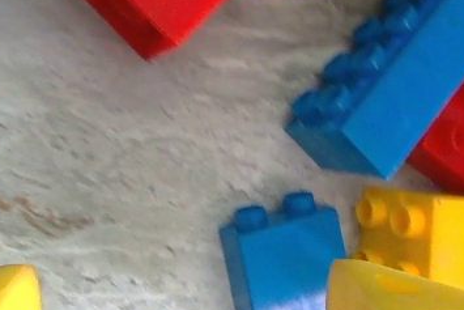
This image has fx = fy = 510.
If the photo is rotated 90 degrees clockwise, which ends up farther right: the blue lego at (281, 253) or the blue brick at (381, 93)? the blue brick
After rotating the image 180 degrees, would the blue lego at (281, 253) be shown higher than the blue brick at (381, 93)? yes
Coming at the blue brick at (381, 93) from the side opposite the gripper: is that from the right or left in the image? right
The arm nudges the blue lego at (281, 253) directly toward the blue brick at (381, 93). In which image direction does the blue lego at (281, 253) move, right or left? right
